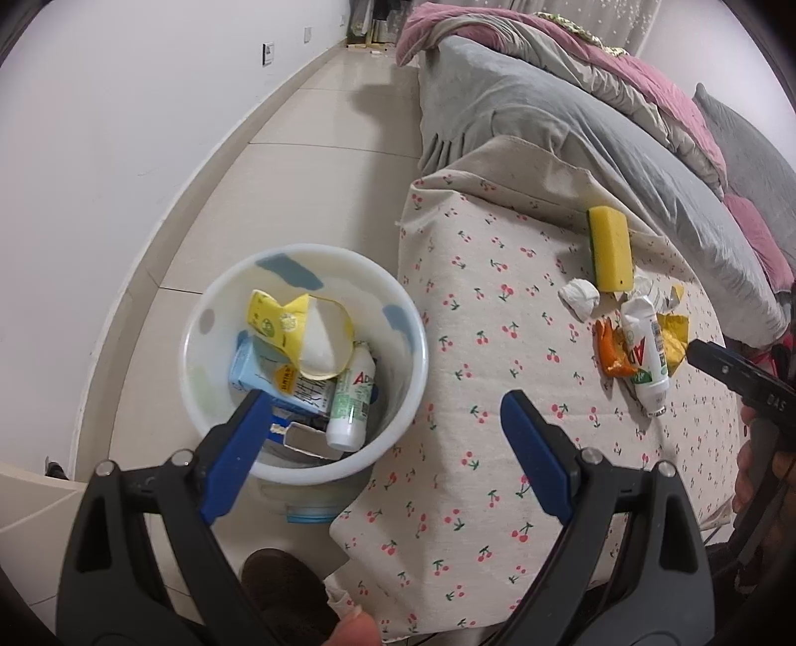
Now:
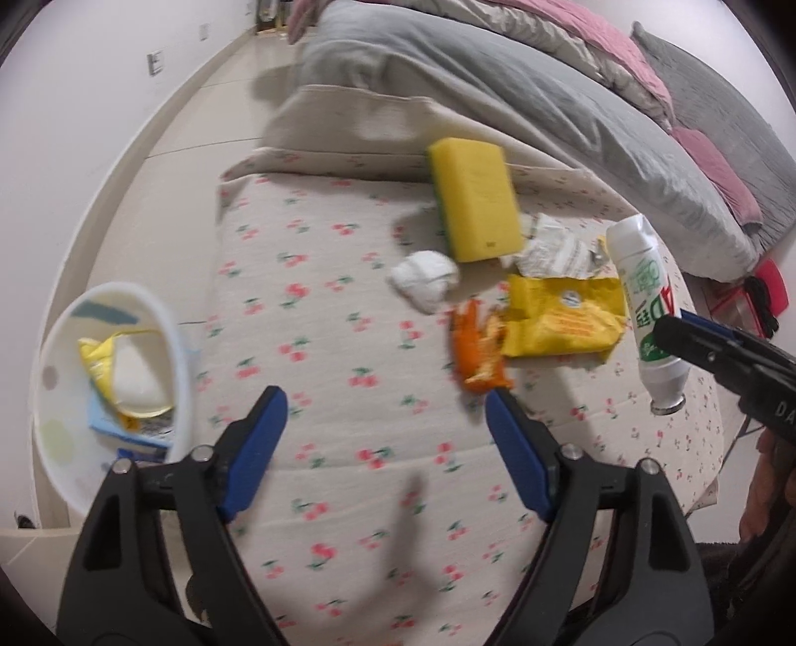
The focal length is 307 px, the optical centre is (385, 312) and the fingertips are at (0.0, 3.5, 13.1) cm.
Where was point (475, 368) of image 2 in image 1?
[613, 360]
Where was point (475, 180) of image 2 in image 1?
[616, 238]
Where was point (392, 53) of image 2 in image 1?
[571, 131]
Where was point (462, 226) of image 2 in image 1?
[607, 267]
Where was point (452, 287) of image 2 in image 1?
[595, 306]
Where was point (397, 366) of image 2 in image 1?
[569, 352]
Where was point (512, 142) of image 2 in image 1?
[627, 211]
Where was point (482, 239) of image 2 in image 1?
[618, 278]
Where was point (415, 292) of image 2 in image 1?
[576, 305]
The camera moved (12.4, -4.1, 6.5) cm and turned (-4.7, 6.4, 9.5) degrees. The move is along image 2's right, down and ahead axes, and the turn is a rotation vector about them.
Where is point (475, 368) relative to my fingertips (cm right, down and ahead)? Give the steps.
In image 1: (613, 360)
Lens distortion: too large to triangulate
Depth ≈ 17.0 cm
Right of the camera ≈ 5.2 cm
Down from the camera ≈ 3.2 cm
Offset = (right, down, depth) - fingertips = (5.2, 3.2, 17.0) - (0.0, 3.5, 13.1) = (5.2, -0.3, 3.9) cm
Between the fingers? no
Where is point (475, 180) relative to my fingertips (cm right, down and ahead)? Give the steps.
In image 1: (616, 238)
Lens distortion: too large to triangulate
Depth ≈ 18.0 cm
Right of the camera ≈ 5.8 cm
Down from the camera ≈ -8.6 cm
Offset = (right, down, depth) - fingertips = (5.8, -8.6, 18.0) - (0.0, 3.5, 13.1) = (5.8, -12.1, 4.9) cm
Between the fingers? no
